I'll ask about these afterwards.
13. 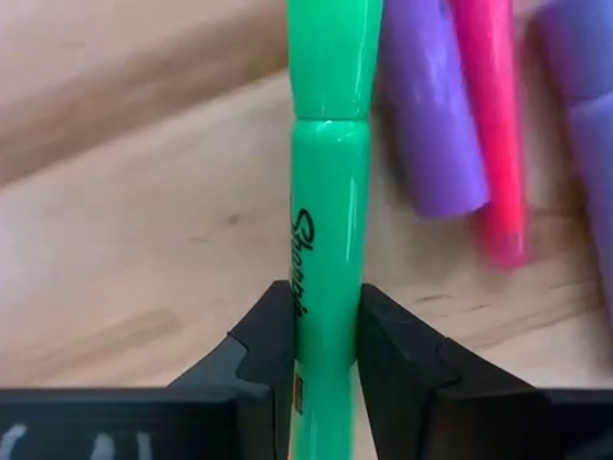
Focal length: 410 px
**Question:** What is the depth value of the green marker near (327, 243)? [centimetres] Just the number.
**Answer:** 8.7

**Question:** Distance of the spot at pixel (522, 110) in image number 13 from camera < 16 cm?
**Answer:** yes

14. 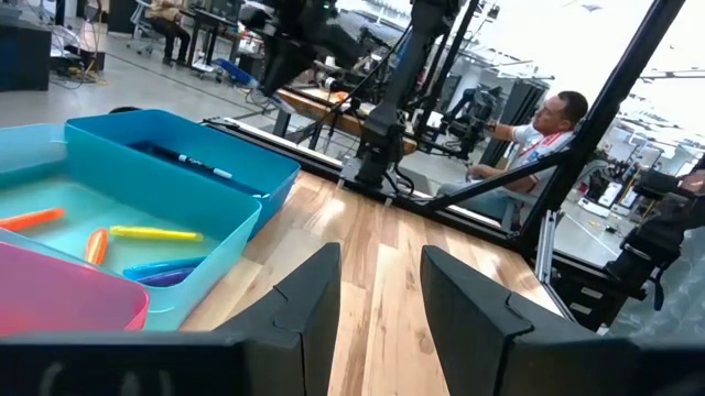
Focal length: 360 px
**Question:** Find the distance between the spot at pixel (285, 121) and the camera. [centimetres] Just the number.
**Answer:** 169.5

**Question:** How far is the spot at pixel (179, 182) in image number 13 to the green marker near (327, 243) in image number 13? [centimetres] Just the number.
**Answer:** 4.9

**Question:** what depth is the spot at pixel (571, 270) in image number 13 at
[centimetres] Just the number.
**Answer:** 12.5

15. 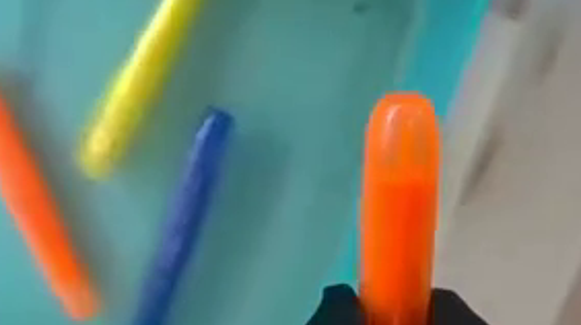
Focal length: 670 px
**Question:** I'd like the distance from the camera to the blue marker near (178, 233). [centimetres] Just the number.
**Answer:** 20.1

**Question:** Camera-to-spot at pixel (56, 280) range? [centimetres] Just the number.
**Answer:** 20.8

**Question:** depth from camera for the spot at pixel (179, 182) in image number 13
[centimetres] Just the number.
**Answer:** 11.2

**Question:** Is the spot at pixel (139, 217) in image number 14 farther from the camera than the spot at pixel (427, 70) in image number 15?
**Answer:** yes

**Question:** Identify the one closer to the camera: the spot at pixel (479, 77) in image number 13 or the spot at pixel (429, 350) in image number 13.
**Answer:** spot at pixel (429, 350) in image number 13

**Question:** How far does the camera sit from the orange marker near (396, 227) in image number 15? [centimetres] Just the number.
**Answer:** 8.7

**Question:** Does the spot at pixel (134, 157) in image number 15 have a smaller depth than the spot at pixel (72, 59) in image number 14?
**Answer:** yes

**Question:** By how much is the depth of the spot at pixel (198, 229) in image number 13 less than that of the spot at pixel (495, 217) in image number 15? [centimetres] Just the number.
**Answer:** 8.0

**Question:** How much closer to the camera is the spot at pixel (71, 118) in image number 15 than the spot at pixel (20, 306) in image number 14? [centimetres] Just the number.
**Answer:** 3.6

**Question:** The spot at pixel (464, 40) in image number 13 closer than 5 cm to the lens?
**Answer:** no

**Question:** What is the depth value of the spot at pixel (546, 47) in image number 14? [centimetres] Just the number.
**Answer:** 374.4

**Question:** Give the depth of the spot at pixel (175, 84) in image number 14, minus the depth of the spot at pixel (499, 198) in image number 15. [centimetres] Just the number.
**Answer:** 391.6

